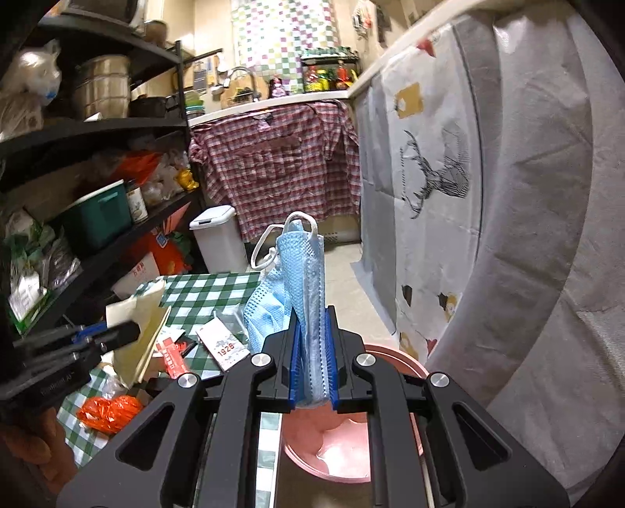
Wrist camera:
Depth of the spot at pixel (236, 93) from the viewer?
[A] 1216 mm
[B] 837 mm

A

Can you estimate how far the spot at pixel (252, 115) is from the spot at pixel (369, 234)?
[A] 438 mm
[B] 771 mm

B

Determine whether the spot at pixel (386, 125) or the spot at pixel (369, 234) is closer to the camera.
[A] the spot at pixel (386, 125)
[B] the spot at pixel (369, 234)

A

please estimate depth for the spot at pixel (252, 115)
[A] 971 mm
[B] 458 mm

A

